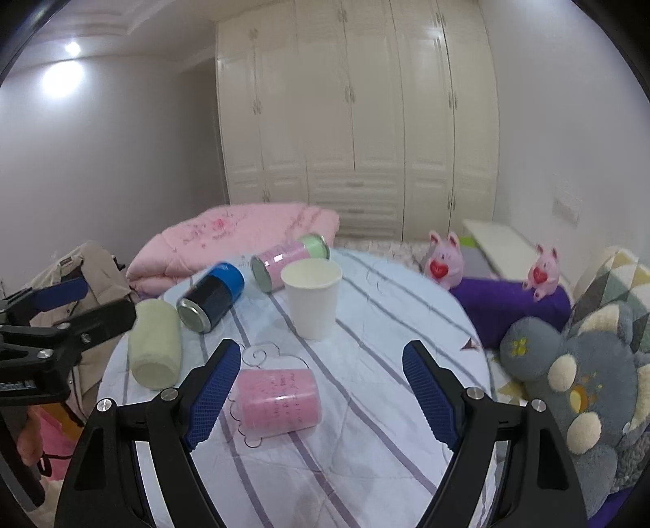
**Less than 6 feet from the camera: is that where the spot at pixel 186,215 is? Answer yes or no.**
No

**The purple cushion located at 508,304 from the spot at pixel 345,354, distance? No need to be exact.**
2 feet

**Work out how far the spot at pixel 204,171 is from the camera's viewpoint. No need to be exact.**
10 feet

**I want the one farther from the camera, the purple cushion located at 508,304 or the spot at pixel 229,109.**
The spot at pixel 229,109

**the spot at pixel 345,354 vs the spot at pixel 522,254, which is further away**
The spot at pixel 522,254

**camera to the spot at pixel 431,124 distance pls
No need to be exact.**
5 feet

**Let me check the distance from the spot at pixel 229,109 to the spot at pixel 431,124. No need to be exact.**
6 feet

